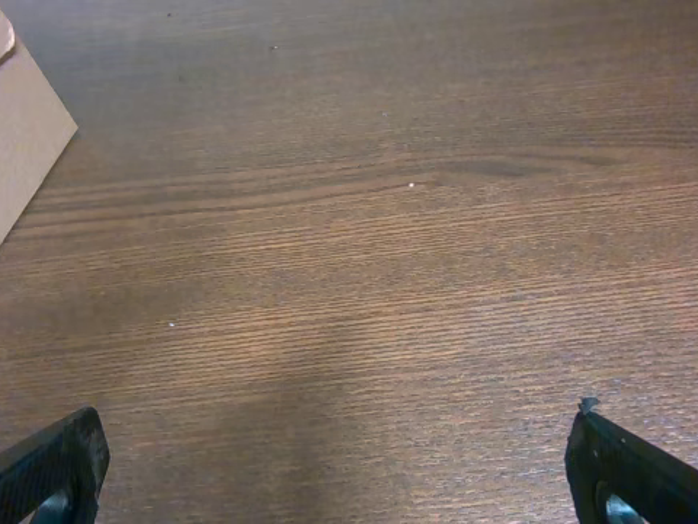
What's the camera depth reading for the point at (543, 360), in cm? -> 20.2 centimeters
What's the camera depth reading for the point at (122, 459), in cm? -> 18.5 centimeters
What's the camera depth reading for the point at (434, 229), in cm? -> 24.2 centimeters
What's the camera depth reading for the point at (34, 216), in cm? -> 25.6 centimeters
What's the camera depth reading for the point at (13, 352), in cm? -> 21.1 centimeters
